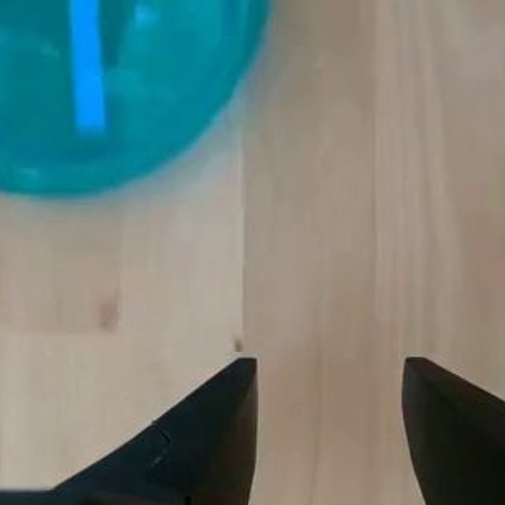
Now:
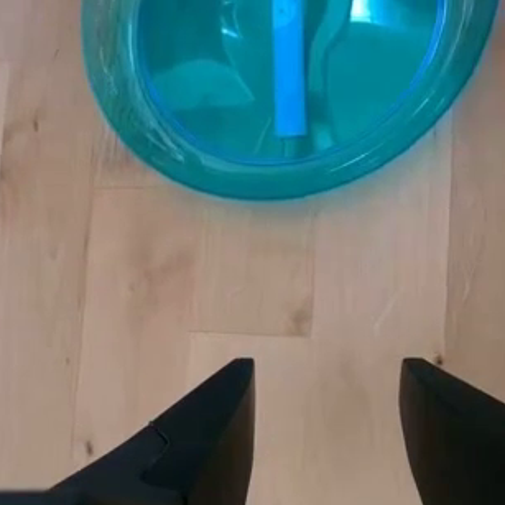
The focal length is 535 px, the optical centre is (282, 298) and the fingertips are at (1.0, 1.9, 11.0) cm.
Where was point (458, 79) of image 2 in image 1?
[240, 66]
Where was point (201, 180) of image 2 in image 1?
[4, 179]
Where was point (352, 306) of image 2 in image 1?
[157, 300]
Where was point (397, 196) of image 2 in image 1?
[192, 188]
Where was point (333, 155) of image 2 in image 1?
[131, 149]
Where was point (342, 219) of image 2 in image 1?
[144, 213]
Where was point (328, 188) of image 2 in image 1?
[128, 181]
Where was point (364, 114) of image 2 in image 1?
[158, 108]
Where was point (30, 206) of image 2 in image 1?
out of view
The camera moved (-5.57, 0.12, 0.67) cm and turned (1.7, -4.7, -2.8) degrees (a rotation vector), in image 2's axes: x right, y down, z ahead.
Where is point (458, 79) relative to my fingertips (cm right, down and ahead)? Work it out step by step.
In image 1: (240, 66)
Lens distortion: small
Corrected for the turn = (240, 66) rotated by (-1.7, 4.7, 2.8) degrees = (295, 84)
Disparity in x = 295 - 458 = -163 px
Pixels from centre = 295 - 282 = 13 px
Depth = (focal length · move right - pixels from centre · move ahead) / disparity = (535 · (-5.57) - 13 · 0.67) / (-163) = (-2979.95 - 8.71) / (-163) = -2988.66 / (-163) = 18.3 cm
Right of the camera = (x - centre x) · depth / focal length = (458 - 282) · 18.3 / 535 = 6.0 cm
Down from the camera = (y - centre y) · depth / focal length = (79 - 298) · 18.3 / 535 = -7.5 cm
Offset = (right, down, depth) - fingertips = (6.0, -7.5, 18.3) - (1.0, 1.9, 11.0) = (5.0, -9.4, 7.3) cm
Between the fingers? no
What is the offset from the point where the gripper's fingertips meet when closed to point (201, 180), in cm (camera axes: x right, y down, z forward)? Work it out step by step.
In image 1: (4, 179)
Lens distortion: small
Corrected for the turn = (4, 179) rotated by (-1.7, 4.7, 2.8) degrees = (64, 188)
Disparity in x = 64 - 201 = -137 px
Pixels from centre = 64 - 282 = -218 px
Depth = (focal length · move right - pixels from centre · move ahead) / disparity = (535 · (-5.57) - (-218) · 0.67) / (-137) = (-2979.95 - (-146.06)) / (-137) = -2833.89 / (-137) = 20.7 cm
Right of the camera = (x - centre x) · depth / focal length = (201 - 282) · 20.7 / 535 = -3.1 cm
Down from the camera = (y - centre y) · depth / focal length = (180 - 298) · 20.7 / 535 = -4.6 cm
Offset = (right, down, depth) - fingertips = (-3.1, -4.6, 20.7) - (1.0, 1.9, 11.0) = (-4.1, -6.5, 9.7) cm
Between the fingers? no
